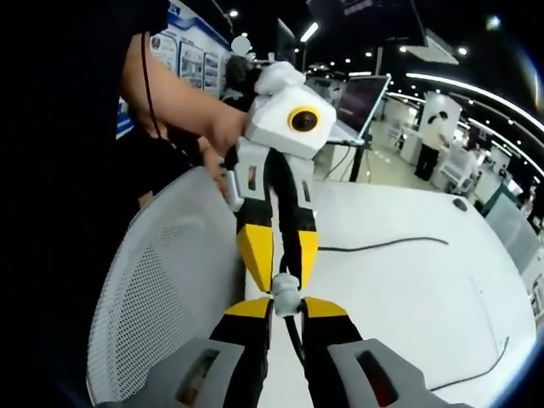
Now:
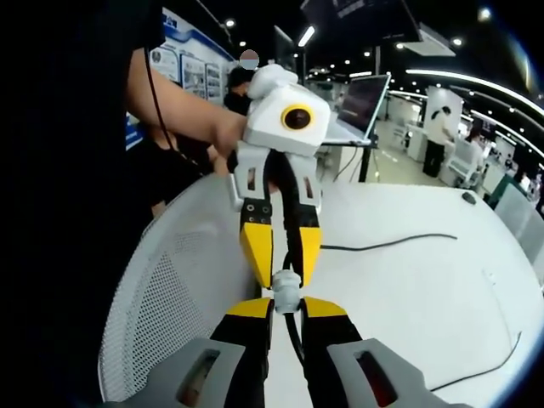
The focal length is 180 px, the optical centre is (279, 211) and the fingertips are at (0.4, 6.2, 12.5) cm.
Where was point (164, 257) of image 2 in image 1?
[150, 250]
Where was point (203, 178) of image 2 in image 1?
[193, 170]
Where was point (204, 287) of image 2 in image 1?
[190, 281]
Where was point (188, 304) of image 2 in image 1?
[173, 299]
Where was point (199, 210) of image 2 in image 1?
[187, 202]
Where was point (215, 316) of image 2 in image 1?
[201, 311]
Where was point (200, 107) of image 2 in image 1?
[202, 101]
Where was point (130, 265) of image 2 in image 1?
[116, 257]
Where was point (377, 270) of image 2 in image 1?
[368, 272]
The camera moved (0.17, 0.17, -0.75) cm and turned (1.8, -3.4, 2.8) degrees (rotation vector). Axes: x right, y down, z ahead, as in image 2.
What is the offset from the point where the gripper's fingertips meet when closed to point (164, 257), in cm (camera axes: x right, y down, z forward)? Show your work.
In image 1: (150, 250)
Lens distortion: too large to triangulate
Depth by eye ≈ 18.2 cm
Right of the camera ≈ -14.1 cm
Down from the camera ≈ 5.7 cm
From the fingertips = (right, down, depth) - fingertips = (-14.1, 5.7, 18.2) - (0.4, 6.2, 12.5) = (-14.5, -0.5, 5.7) cm
Is that point where the fingertips would close? no
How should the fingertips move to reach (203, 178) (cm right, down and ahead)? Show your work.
In image 1: (193, 170)
Lens distortion: small
With the camera's turn undone = (193, 170) rotated by (-1.8, 3.4, -2.8) degrees = (205, 181)
Shift in y = 181 - 178 = 3 px, too small to triangulate
Depth by eye ≈ 27.4 cm
Right of the camera ≈ -12.6 cm
Down from the camera ≈ -5.3 cm
From the fingertips = (right, down, depth) - fingertips = (-12.6, -5.3, 27.4) - (0.4, 6.2, 12.5) = (-13.0, -11.5, 14.9) cm
Is that point where the fingertips would close? no
